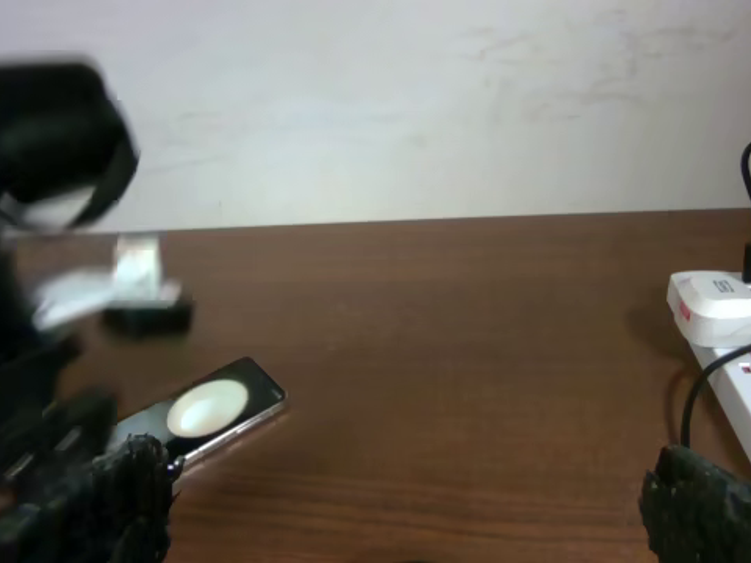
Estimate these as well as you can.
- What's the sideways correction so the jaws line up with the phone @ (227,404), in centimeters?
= 13.4 left
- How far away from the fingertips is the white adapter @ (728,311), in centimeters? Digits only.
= 29.8
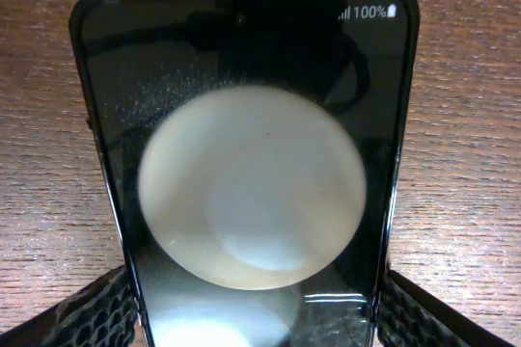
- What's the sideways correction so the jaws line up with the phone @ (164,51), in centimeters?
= 2.2 left
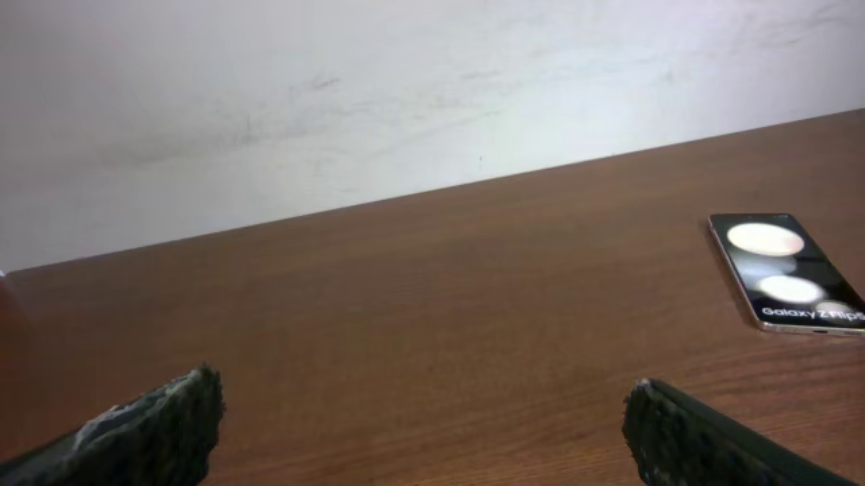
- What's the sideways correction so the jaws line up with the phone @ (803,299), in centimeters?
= 27.8 right
